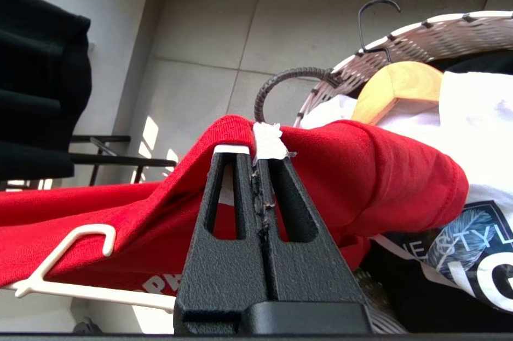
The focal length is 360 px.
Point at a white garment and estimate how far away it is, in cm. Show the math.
Location: (494, 125)
Edges: (470, 294), (474, 72)
Size in pixels = sqrt((474 - 470)^2 + (294 - 72)^2) = 222 px
Real size: about 20.7 cm
Distance = focal length * real size / size in pixels = 360 * 20.7 / 222 = 33.6 cm
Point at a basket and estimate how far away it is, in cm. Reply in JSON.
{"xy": [453, 35], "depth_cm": 38.7}
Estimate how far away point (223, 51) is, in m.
1.220
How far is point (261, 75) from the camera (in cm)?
106.5
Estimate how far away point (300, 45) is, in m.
0.981
